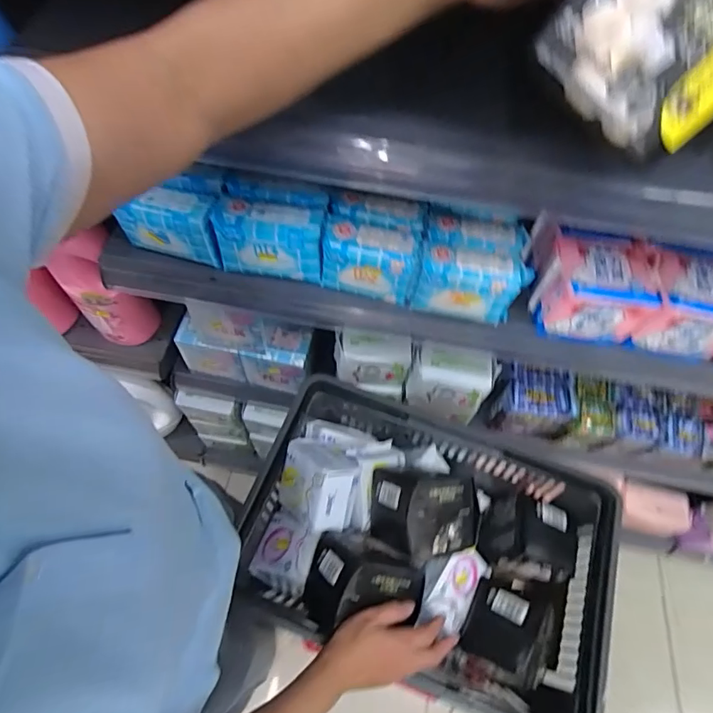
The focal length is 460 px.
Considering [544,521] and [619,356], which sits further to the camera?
[544,521]

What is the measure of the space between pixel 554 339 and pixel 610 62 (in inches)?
14.01

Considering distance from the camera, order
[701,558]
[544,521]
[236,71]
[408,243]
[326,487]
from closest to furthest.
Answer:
[236,71], [408,243], [326,487], [544,521], [701,558]

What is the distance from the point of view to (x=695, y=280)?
514 millimetres

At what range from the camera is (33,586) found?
0.201 m

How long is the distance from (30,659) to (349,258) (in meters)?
0.432

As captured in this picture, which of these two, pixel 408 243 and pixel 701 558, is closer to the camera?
pixel 408 243

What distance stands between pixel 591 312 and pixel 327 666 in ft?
1.518

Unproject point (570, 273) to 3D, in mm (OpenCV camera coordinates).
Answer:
(239, -93, 518)

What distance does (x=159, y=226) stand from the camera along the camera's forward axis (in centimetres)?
54.8

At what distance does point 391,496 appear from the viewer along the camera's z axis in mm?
578

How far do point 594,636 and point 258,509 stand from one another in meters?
0.444

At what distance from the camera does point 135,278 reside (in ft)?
1.975

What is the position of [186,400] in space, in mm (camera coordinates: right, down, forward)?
(-342, 88, 932)

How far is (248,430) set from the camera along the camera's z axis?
1.002 metres

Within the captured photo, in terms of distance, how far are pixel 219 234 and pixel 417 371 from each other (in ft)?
1.137

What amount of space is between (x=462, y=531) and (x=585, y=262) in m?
0.357

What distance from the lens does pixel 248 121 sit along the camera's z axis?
336 mm

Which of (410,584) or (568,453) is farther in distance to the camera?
(568,453)

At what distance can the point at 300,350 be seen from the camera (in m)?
0.783

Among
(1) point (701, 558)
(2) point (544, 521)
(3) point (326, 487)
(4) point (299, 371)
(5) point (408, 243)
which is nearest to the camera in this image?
(5) point (408, 243)

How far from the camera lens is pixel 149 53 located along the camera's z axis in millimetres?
288

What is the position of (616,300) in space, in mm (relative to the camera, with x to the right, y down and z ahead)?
(280, -60, 502)
